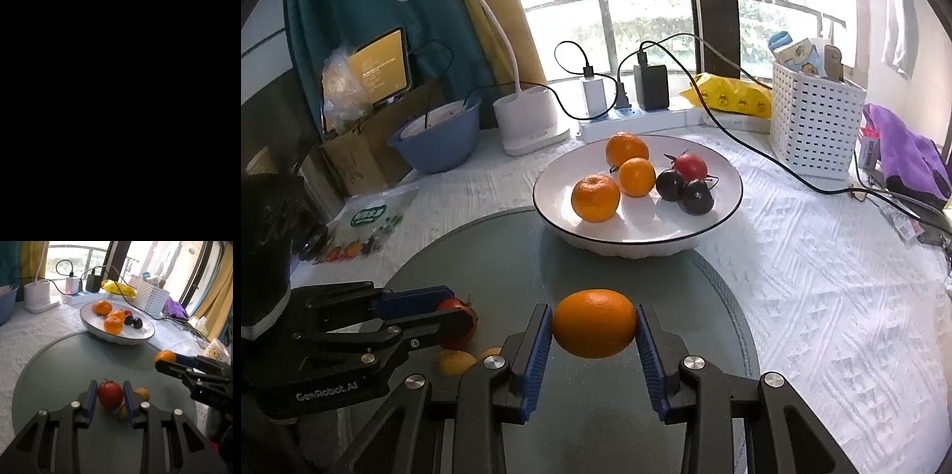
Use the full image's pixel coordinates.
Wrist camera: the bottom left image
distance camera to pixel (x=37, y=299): 0.22 meters
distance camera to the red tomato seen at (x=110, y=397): 0.11 meters
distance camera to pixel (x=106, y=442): 0.10 meters
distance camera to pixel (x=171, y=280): 1.15 meters
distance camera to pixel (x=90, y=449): 0.09 meters
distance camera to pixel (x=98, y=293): 0.34 meters
